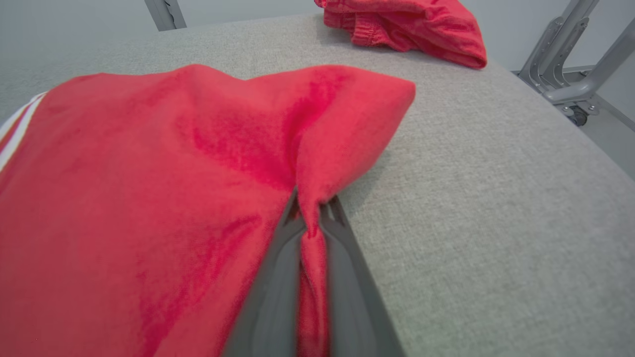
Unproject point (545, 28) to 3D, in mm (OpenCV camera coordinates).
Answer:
(609, -384, 611)

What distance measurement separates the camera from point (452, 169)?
14.2cm

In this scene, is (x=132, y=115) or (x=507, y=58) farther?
(x=507, y=58)

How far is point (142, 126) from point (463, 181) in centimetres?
17.8

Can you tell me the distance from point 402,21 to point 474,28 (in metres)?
0.064

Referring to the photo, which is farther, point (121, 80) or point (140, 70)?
point (140, 70)

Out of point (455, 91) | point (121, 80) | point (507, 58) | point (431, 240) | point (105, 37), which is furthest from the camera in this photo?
point (507, 58)

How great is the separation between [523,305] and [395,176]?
0.081 meters

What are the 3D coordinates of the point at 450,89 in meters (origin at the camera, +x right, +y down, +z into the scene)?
(0.107, -0.067, 0.192)

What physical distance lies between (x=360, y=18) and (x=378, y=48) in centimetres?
3.3

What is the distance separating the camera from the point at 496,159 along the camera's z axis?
14.8 cm

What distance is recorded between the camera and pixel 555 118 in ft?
0.577

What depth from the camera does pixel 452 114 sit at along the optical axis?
0.173 metres

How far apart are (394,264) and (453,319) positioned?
0.101 feet

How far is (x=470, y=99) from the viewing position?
185 millimetres

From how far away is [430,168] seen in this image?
0.142 metres

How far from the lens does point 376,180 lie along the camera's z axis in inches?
5.34

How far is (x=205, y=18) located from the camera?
1.775 feet

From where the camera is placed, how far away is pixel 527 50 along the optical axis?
67.8 cm

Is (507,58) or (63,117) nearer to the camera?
(63,117)

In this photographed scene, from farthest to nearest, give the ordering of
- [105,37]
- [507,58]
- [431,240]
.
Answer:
[507,58], [105,37], [431,240]

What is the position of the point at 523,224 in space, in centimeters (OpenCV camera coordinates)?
(10.7, 2.6, 12.2)

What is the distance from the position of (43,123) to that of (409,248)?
20.9 cm
